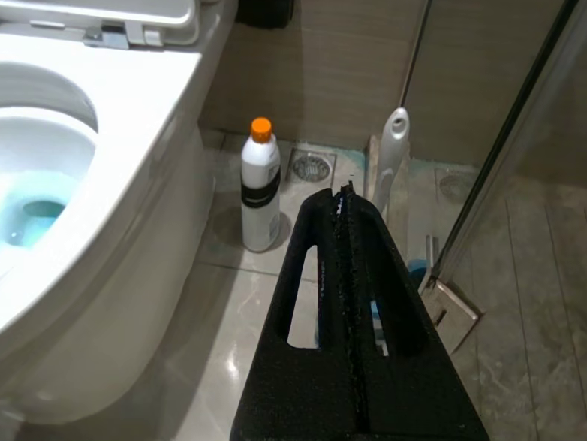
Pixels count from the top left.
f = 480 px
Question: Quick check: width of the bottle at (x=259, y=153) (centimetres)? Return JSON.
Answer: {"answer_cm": 6.1}

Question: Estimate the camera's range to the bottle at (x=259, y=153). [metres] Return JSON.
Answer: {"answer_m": 0.721}

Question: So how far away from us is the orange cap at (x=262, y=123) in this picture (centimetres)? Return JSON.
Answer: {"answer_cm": 71.4}

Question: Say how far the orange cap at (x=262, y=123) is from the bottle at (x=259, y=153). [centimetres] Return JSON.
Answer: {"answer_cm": 4.4}

